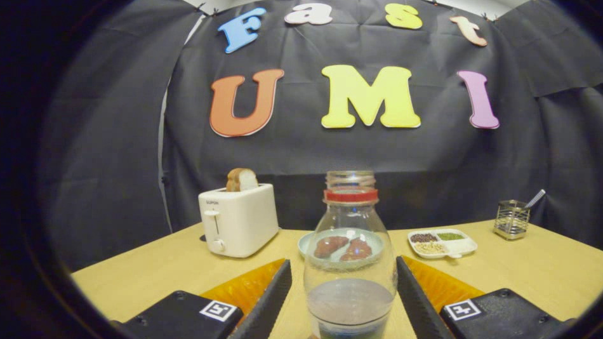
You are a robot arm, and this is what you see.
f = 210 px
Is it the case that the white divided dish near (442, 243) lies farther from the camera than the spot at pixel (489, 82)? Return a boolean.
false
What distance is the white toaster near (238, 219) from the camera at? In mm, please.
about 396 mm
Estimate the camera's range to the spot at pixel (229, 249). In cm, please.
about 38.3 cm
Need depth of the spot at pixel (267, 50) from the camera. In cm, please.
about 73.9 cm
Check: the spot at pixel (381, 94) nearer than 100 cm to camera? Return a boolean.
true
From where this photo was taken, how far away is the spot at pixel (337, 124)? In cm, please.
about 65.1 cm
